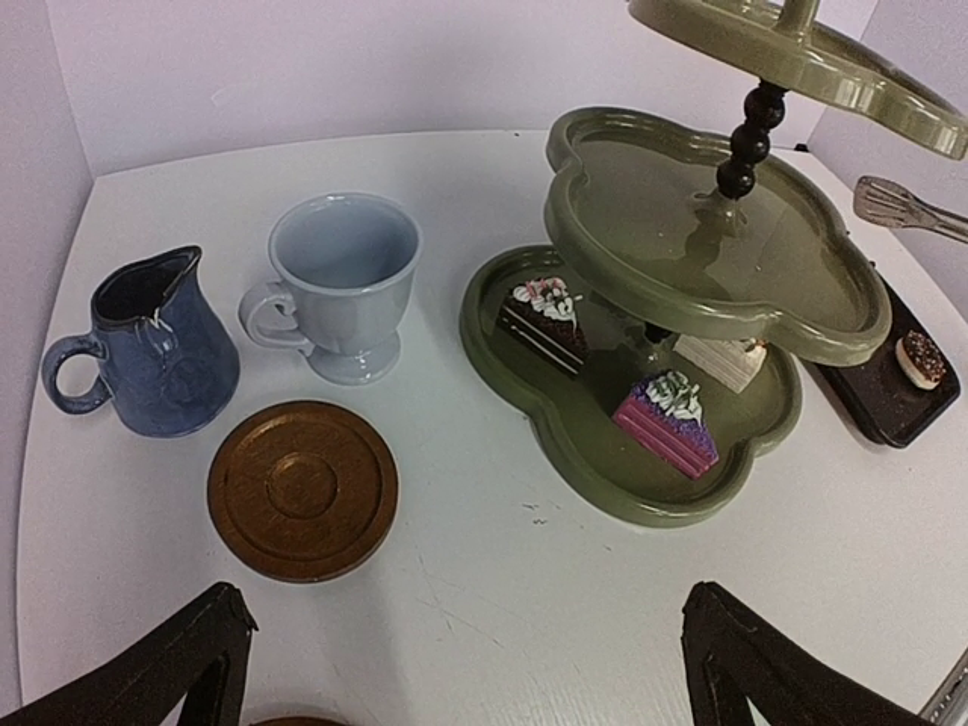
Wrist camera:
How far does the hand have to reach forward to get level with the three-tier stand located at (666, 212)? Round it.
about 9 inches
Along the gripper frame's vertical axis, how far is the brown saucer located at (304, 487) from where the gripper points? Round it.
4 inches down
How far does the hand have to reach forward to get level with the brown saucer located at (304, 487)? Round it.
about 6 inches
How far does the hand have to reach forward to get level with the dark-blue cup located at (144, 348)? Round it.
about 6 inches
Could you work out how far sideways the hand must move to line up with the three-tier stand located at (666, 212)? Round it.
4 inches to the right
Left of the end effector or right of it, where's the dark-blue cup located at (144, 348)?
left
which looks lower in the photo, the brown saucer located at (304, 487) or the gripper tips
the gripper tips
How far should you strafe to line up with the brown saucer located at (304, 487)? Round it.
4 inches to the left
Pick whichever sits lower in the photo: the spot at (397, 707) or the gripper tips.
the spot at (397, 707)
